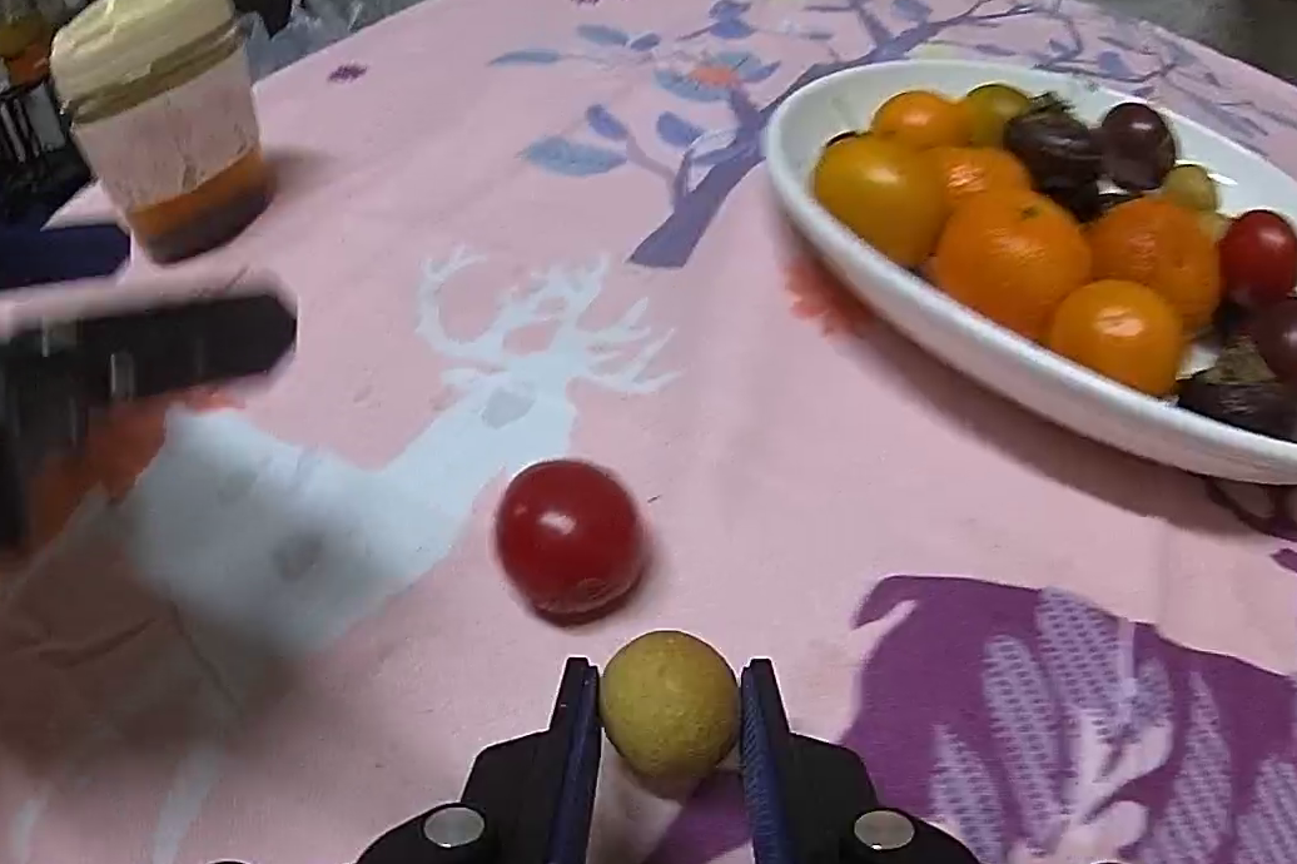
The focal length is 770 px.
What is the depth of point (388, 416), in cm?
19.7
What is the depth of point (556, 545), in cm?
14.4
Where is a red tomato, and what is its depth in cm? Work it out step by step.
Position in the image: (572, 542)
Edges: (552, 461), (585, 613)
Apparent size = √((585 − 552)² + (613 − 461)²) = 156 px
True size ≈ 3.1 cm
Distance from the camera = focal length × true size / apparent size = 770 × 3.1 / 156 = 15.3 cm
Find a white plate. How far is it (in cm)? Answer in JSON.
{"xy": [1191, 446], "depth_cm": 14.0}
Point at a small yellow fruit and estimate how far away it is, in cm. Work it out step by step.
Position in the image: (669, 689)
Edges: (622, 648), (718, 763)
Apparent size = √((718 − 622)² + (763 − 648)²) = 150 px
True size ≈ 2.4 cm
Distance from the camera = focal length × true size / apparent size = 770 × 2.4 / 150 = 12.3 cm
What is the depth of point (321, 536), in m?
0.17
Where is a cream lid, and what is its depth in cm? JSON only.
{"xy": [162, 11], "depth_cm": 19.6}
